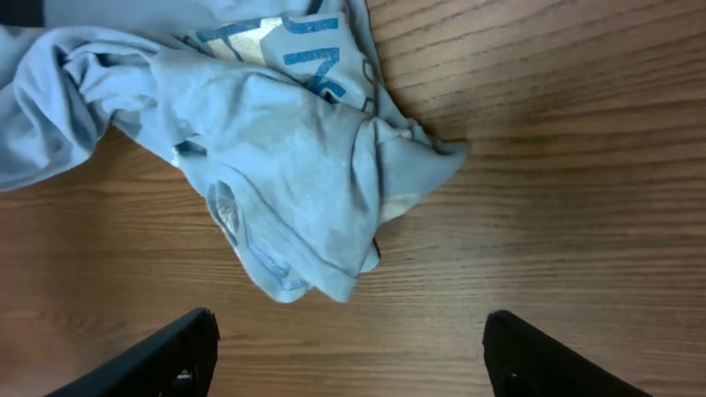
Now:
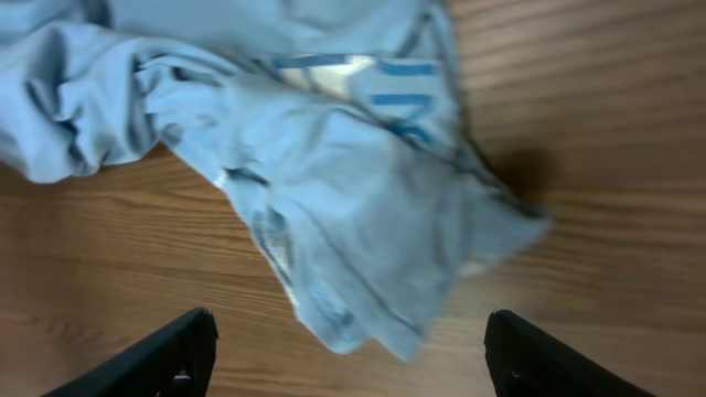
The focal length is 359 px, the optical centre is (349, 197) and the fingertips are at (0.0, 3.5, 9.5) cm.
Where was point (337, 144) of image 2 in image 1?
[256, 106]
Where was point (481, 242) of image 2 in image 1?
[398, 183]
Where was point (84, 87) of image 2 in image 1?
[16, 88]
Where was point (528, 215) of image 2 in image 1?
[440, 153]
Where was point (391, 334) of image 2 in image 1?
[324, 278]
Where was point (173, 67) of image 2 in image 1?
[98, 54]
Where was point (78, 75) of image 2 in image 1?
[11, 76]
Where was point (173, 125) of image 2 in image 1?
[119, 111]
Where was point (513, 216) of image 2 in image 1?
[425, 156]
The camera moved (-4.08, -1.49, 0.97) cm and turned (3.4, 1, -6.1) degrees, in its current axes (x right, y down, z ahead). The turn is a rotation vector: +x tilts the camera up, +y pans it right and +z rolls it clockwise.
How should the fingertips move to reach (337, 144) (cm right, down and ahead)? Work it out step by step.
Match in image 1: (256, 106)
Lens distortion: small
Without the rotation = (256, 106) rotated by (-3.4, -1, 6.1) degrees = (260, 118)
Shift in x = 260 − 337 = -77 px
Pixels from centre = 260 − 349 = -89 px
Depth = (focal length × move right − pixels from centre × move ahead) / shift = (359 × (-4.08) − (-89) × 0.97) / (-77) = (-1464.72 − (-86.33)) / (-77) = -1378.39 / (-77) = 17.9 cm
Right of the camera = (x − centre x) × depth / focal length = (337 − 349) × 17.9 / 359 = -0.6 cm
Down from the camera = (y − centre y) × depth / focal length = (144 − 197) × 17.9 / 359 = -2.6 cm
From the fingertips = (right, down, depth) − fingertips = (-0.6, -2.6, 17.9) − (0.0, 3.5, 9.5) = (-0.6, -6.1, 8.4) cm
If I closed now, would that point be between the fingertips? no
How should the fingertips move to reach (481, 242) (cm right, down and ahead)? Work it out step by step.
Match in image 1: (398, 183)
Lens distortion: small
Without the rotation = (398, 183) rotated by (-3.4, -1, 6.1) degrees = (392, 209)
Shift in x = 392 − 481 = -89 px
Pixels from centre = 392 − 349 = 43 px
Depth = (focal length × move right − pixels from centre × move ahead) / shift = (359 × (-4.08) − 43 × 0.97) / (-89) = (-1464.72 − 41.71) / (-89) = -1506.43 / (-89) = 16.9 cm
Right of the camera = (x − centre x) × depth / focal length = (481 − 349) × 16.9 / 359 = 6.2 cm
Down from the camera = (y − centre y) × depth / focal length = (242 − 197) × 16.9 / 359 = 2.1 cm
From the fingertips = (right, down, depth) − fingertips = (6.2, 2.1, 16.9) − (0.0, 3.5, 9.5) = (6.2, -1.4, 7.4) cm
If I closed now, would that point be between the fingertips? no
